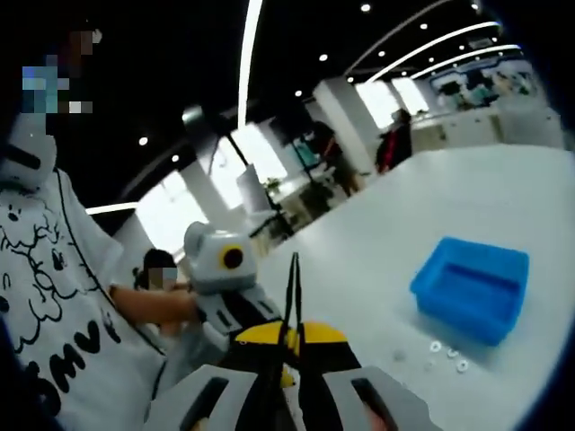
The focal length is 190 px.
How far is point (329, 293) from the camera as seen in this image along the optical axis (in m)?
0.38

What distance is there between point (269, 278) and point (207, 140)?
64.1 centimetres

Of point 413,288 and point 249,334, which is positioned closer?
point 249,334

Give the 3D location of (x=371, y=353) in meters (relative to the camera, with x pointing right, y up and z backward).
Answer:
(0.114, -0.176, -0.209)

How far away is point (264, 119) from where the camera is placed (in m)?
4.09

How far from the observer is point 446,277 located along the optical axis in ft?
0.74

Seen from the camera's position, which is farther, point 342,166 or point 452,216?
point 342,166

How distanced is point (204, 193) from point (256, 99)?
2363 mm

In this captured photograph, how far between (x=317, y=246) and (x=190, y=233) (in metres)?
0.46

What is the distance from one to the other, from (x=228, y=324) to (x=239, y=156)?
92.5 cm

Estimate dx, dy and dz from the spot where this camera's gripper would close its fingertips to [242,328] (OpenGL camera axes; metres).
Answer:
(-0.049, -0.031, -0.032)

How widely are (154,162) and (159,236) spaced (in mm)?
1759

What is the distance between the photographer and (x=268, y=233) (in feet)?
8.19

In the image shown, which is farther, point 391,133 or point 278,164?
point 278,164

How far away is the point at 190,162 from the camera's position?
3708 mm

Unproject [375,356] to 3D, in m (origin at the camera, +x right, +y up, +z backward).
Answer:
(0.117, -0.177, -0.200)

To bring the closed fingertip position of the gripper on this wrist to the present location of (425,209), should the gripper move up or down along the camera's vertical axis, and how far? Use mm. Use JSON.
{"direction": "up", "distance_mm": 115}

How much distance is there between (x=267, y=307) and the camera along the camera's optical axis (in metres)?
0.19

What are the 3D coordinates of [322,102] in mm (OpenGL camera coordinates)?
(726, 2810, -3527)

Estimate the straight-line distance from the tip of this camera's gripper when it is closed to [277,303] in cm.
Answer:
34.0

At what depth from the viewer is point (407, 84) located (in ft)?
11.20

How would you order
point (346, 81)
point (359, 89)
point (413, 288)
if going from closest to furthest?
point (413, 288) < point (346, 81) < point (359, 89)

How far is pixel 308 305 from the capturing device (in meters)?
0.38

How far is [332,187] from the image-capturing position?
8.163 feet

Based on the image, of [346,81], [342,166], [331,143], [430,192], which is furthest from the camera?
[346,81]

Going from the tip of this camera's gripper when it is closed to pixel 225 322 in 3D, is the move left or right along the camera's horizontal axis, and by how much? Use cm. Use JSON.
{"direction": "left", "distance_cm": 6.6}

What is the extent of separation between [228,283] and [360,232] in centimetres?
43.6
